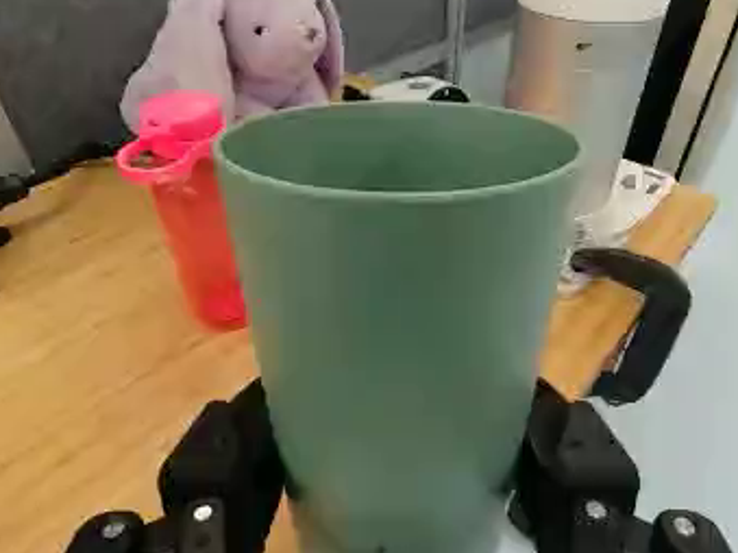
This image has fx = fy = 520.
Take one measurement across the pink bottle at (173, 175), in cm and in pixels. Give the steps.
Physical size ≈ 14.3 cm
Opposite edges: (164, 95), (188, 298)
Apparent size = √((188 − 164)² + (298 − 95)²) = 204 px
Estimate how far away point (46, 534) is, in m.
0.287
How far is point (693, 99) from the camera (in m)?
0.962
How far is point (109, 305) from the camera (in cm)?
42.3
